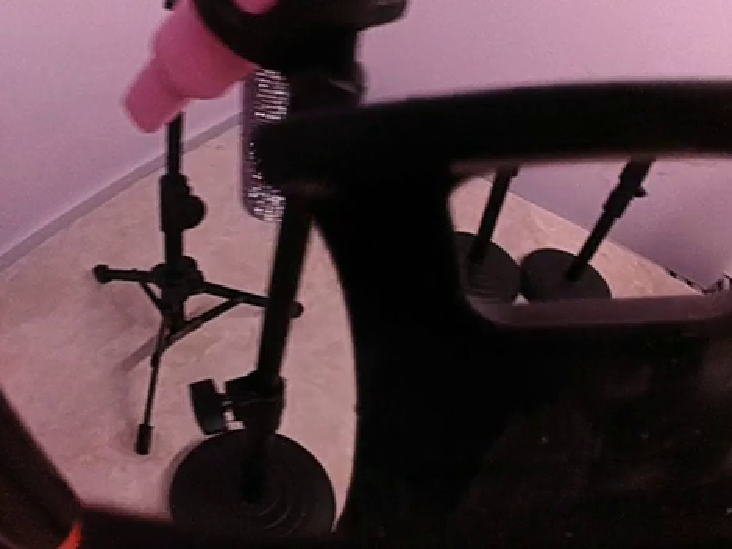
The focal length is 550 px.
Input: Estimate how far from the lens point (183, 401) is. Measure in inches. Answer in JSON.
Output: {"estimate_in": 15.6}
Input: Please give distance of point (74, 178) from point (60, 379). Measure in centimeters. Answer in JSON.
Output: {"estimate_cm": 24.1}
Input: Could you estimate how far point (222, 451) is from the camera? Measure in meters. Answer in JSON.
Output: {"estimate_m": 0.358}
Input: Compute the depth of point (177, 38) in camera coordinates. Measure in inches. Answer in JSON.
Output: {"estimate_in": 5.5}
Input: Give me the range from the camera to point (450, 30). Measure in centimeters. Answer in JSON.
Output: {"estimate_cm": 72.6}
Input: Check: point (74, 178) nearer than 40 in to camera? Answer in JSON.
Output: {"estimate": true}
